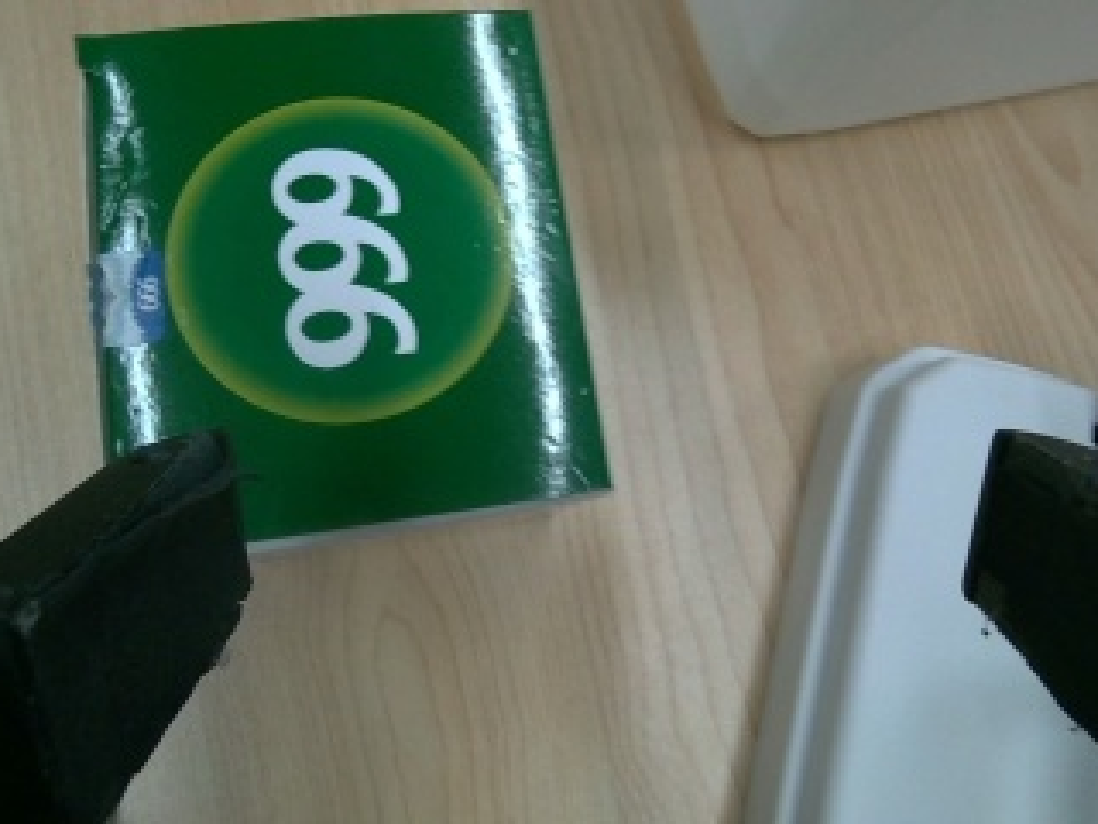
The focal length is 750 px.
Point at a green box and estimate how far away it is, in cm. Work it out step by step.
Position in the image: (334, 300)
Edges: (92, 300), (571, 257)
Apparent size = sqrt((571 - 92)^2 + (300 - 257)^2) = 481 px
Real size: about 7.5 cm
Depth = focal length * real size / apparent size = 750 * 7.5 / 481 = 11.7 cm
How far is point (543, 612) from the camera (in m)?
0.18
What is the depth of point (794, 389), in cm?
20.3
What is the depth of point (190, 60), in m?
0.12
